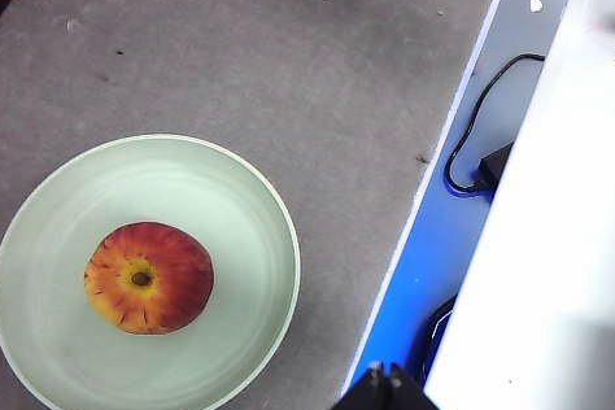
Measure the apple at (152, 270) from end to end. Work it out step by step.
Actual size ~ 7.4 cm
Edges: (123, 330), (174, 227)
Apparent size = sqrt((174 - 123)**2 + (330 - 227)**2) = 115 px
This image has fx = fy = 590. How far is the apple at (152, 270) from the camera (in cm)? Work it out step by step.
Depth = focal length * actual size / apparent size = 590 * 7.4 / 115 = 38.0 cm
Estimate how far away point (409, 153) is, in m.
0.444
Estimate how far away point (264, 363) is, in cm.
37.8
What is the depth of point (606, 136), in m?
0.444
